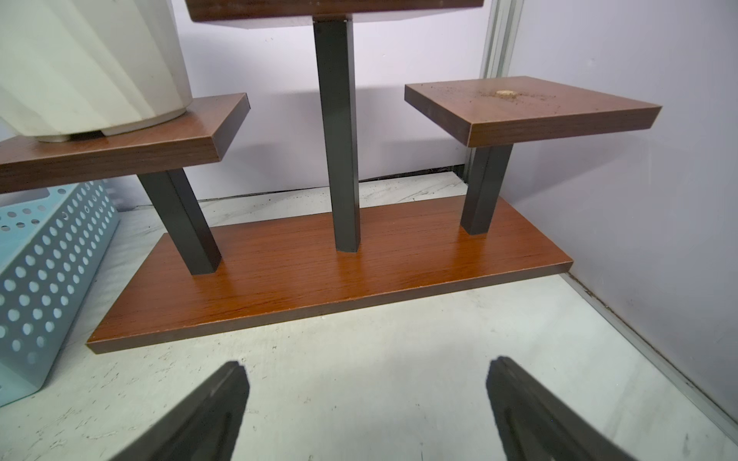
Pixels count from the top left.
Please say distance from gripper finger tip until the basket at (x=57, y=229). Use inches. Leave out the unit.
13.9
